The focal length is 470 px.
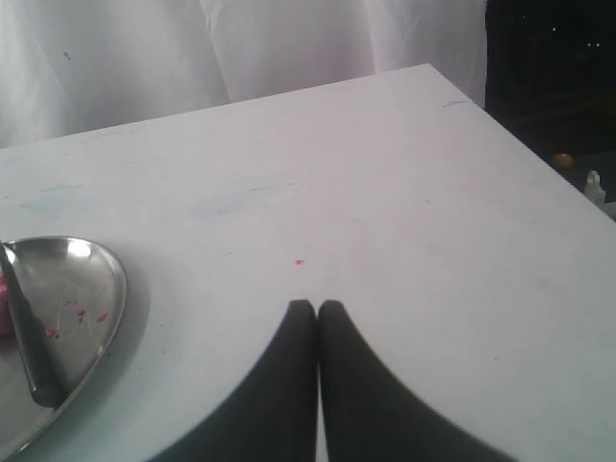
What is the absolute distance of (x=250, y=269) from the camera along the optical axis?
41.1 cm

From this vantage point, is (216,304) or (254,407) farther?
(216,304)

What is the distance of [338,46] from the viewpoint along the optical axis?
746 millimetres

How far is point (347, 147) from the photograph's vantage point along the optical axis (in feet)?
1.856

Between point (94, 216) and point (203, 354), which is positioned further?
point (94, 216)

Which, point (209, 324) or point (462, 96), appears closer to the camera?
point (209, 324)

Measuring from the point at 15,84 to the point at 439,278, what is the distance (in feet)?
2.268

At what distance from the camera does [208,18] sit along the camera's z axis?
0.706m

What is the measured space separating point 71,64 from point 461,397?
704 millimetres

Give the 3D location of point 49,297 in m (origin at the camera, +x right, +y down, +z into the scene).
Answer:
(-0.220, 0.076, 0.410)

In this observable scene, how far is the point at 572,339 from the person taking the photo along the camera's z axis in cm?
31.0

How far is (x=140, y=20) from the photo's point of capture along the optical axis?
2.291 ft

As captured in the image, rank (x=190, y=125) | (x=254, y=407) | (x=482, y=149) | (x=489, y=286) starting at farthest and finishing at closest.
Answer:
(x=190, y=125) → (x=482, y=149) → (x=489, y=286) → (x=254, y=407)

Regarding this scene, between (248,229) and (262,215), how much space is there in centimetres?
2.5

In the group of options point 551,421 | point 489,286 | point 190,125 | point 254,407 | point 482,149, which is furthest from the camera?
point 190,125

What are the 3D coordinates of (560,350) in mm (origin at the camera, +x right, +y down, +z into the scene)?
(161, 90, 304)

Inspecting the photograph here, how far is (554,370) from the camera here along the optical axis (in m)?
0.294

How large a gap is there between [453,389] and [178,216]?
319 millimetres

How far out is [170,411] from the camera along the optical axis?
0.308 meters

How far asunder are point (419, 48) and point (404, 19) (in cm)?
5.2

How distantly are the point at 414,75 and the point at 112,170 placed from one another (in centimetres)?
45.4

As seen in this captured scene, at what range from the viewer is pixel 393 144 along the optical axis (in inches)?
21.82

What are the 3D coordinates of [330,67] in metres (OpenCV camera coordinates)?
(0.038, -0.226, 0.762)
